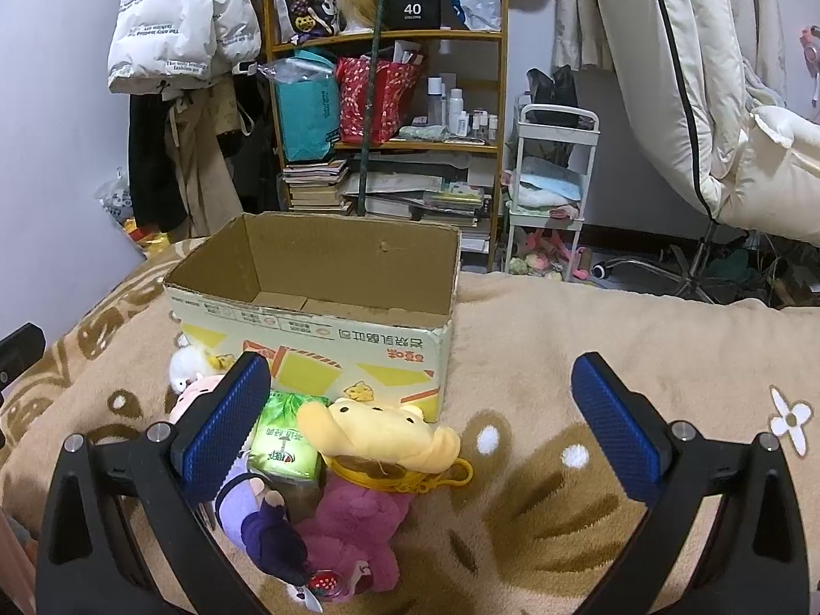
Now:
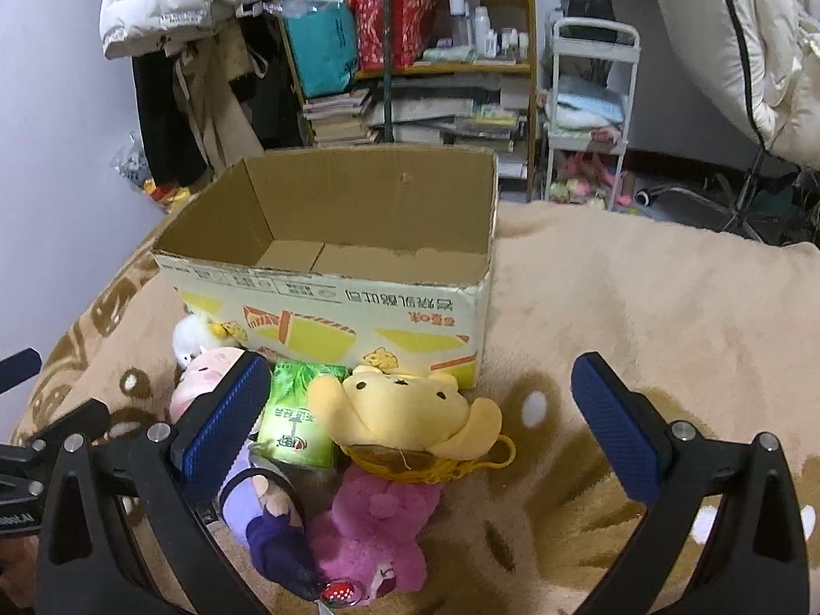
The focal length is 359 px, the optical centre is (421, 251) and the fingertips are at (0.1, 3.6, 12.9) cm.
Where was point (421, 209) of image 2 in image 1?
[394, 273]
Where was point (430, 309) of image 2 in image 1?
[405, 347]
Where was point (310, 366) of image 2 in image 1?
[298, 396]
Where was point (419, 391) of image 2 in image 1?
[392, 415]
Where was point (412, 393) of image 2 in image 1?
[387, 416]
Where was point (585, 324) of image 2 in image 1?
[533, 373]
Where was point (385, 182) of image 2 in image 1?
[365, 247]
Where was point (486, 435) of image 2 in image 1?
[448, 455]
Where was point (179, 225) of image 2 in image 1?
[188, 265]
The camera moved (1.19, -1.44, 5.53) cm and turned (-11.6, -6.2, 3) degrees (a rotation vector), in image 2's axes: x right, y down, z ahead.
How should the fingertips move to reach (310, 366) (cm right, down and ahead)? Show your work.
Same point in image 1: (298, 396)
Lens distortion: too large to triangulate
Depth ≈ 23.1 cm
Right of the camera ≈ -7.7 cm
Down from the camera ≈ 8.0 cm
From the fingertips = (right, down, depth) - fingertips = (-7.7, 8.0, 23.1) - (0.1, 3.6, 12.9) = (-7.8, 4.4, 10.2) cm
Would closing now pinch that exact spot? no
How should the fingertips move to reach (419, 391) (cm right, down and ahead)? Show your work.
Same point in image 1: (392, 415)
Lens distortion: too large to triangulate
Depth ≈ 19.9 cm
Right of the camera ≈ -0.1 cm
Down from the camera ≈ 8.2 cm
From the fingertips = (right, down, depth) - fingertips = (-0.1, 8.2, 19.9) - (0.1, 3.6, 12.9) = (-0.2, 4.6, 7.0) cm
Would closing now pinch that exact spot? no
